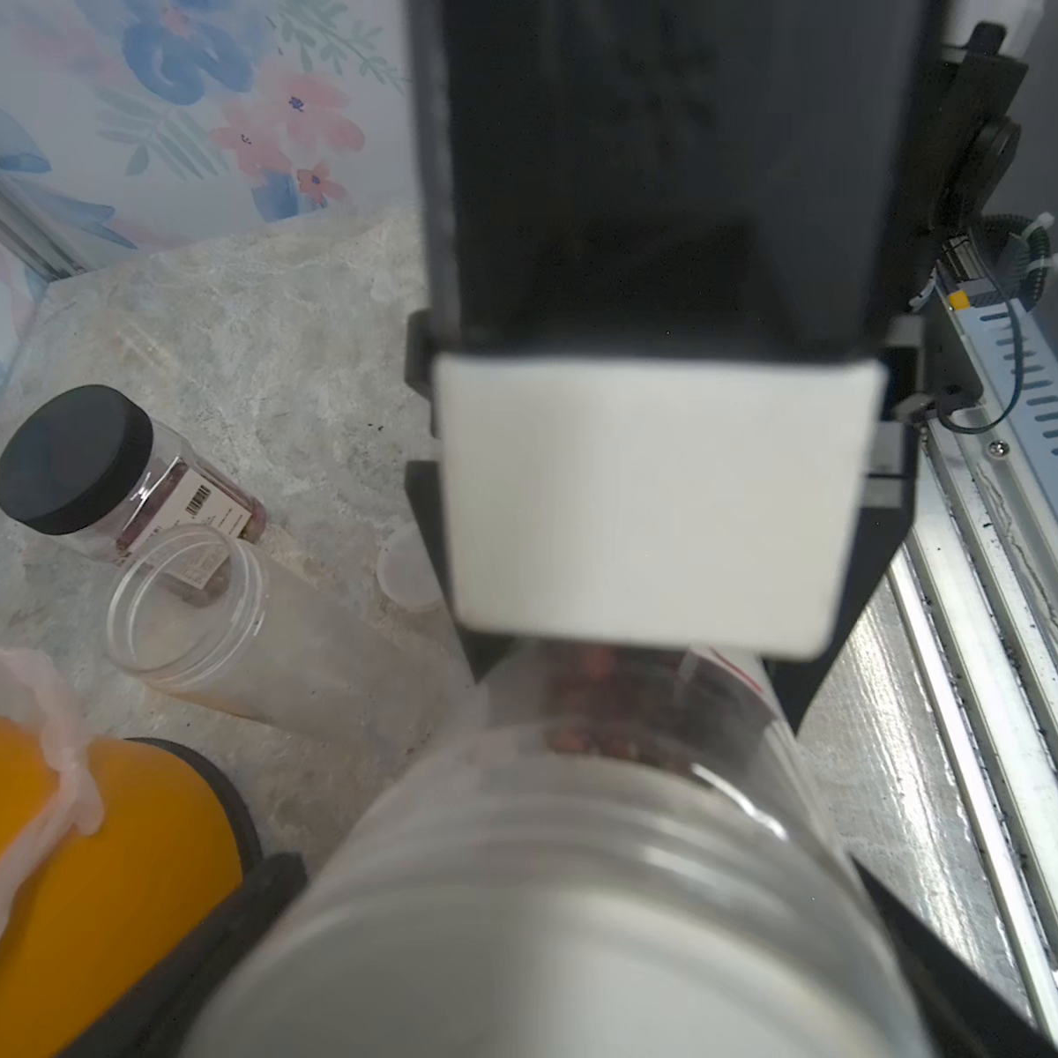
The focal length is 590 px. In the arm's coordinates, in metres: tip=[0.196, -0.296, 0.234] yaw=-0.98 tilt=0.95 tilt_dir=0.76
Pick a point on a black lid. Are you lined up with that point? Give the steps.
Black lid: pixel (72, 465)
Going straight down, the gripper lands at: (668, 860)
Offset right in the picture ≈ -0.301 m
Offset up in the picture ≈ 0.181 m
Picture right, in the arm's axes = (cos(yaw), sin(yaw)) = (cos(-0.98), sin(-0.98)) = (0.557, -0.830)
Picture up, in the arm's axes = (-sin(yaw), cos(yaw)) = (0.830, 0.557)
Move = offset right * picture right + offset up * picture up = -0.301 * (0.557, -0.830) + 0.181 * (0.830, 0.557) = (-0.017, 0.351) m
Goal = tip + move = (0.196, -0.296) + (-0.017, 0.351) = (0.179, 0.055) m
Distance to move = sqrt((-0.017)^2 + 0.351^2) = 0.351 m
Lined up (within 0.02 m)? 0.351 >= 0.02, so no
